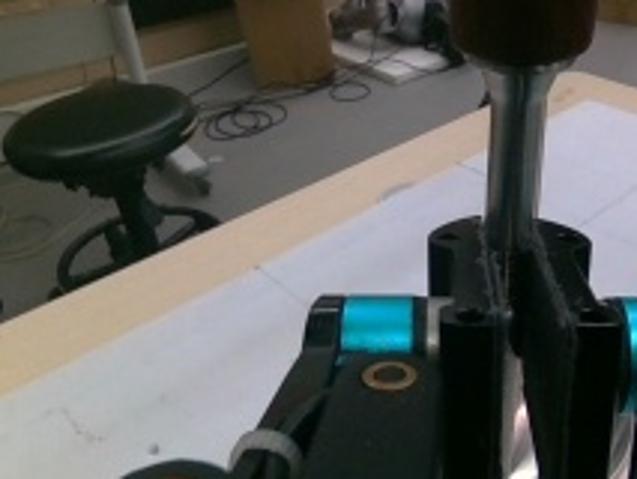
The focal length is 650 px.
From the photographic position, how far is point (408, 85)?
7.701 feet

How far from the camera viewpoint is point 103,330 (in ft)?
1.474

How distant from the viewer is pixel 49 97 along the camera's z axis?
2.568 metres

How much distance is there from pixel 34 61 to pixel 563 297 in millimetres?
2095

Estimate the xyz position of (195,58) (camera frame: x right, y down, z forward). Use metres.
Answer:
(-0.481, -0.735, 2.774)

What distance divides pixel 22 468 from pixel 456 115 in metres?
1.921

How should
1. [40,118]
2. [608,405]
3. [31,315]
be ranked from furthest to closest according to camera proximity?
[40,118]
[31,315]
[608,405]

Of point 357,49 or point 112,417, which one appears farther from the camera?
point 357,49

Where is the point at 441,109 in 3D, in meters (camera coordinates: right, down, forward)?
(0.414, -0.437, 2.148)

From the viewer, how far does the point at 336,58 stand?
255.9cm

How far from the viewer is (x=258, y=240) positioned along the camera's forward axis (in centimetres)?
51.2

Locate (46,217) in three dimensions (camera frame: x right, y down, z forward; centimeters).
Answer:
(-70.3, -5.9, 187.4)

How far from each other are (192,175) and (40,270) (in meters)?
0.431

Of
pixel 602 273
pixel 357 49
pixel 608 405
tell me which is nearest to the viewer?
pixel 608 405

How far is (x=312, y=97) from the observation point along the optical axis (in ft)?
7.625

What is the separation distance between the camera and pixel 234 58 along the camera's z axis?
2.736 meters

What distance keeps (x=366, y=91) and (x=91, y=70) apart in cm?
102.1

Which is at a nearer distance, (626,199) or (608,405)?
(608,405)

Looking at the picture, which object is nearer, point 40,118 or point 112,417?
point 112,417

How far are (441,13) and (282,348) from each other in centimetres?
231.1

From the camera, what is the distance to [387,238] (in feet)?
1.550

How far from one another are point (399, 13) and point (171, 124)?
156.6cm

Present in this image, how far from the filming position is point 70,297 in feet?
1.598
